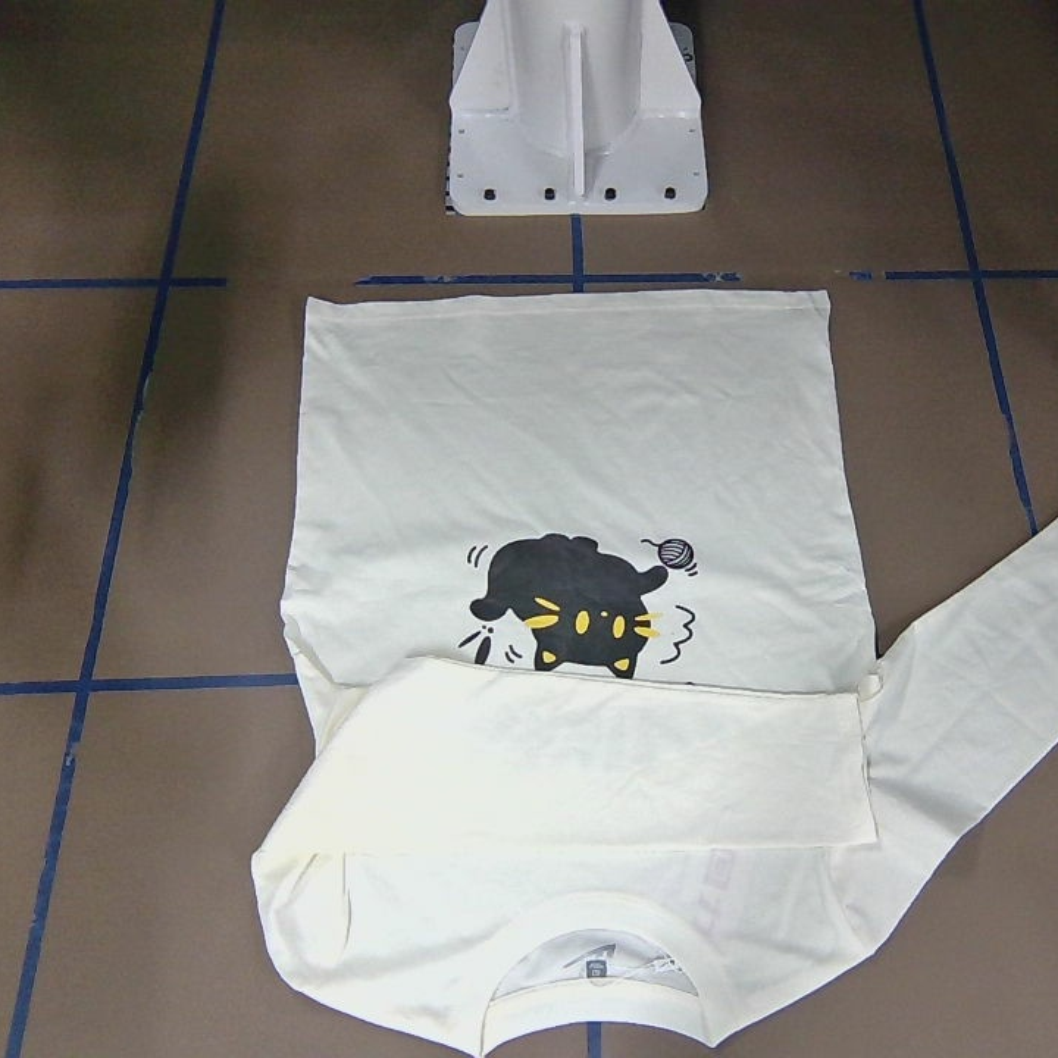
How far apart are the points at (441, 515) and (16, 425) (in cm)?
39.3
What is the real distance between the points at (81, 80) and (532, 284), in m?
0.545
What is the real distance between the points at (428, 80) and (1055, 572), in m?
0.819
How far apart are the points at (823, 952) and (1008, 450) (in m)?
0.477
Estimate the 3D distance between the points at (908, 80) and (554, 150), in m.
0.413
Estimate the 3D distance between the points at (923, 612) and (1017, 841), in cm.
19.6
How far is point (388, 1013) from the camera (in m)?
0.718
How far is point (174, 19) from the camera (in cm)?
112.0
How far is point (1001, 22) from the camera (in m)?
1.184
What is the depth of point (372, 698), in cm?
78.4
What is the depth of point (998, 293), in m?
1.016
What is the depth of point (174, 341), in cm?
94.6
